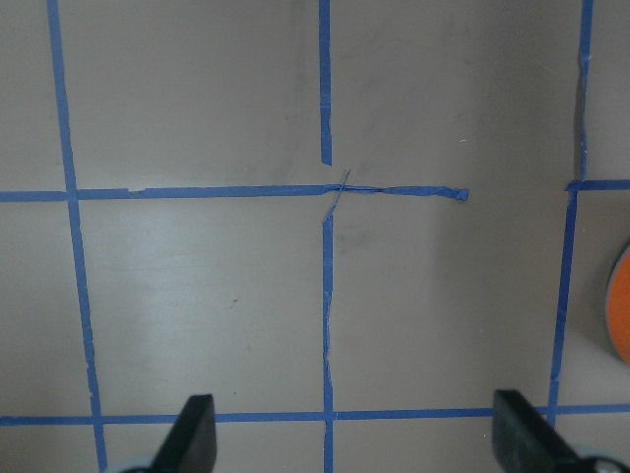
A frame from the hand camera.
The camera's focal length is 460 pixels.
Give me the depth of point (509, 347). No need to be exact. 46 cm or so.
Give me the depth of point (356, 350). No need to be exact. 46 cm or so.
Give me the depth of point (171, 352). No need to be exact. 46 cm or so.
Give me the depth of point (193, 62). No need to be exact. 41 cm or so.
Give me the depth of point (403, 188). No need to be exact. 43 cm or so.
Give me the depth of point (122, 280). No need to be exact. 45 cm or so.
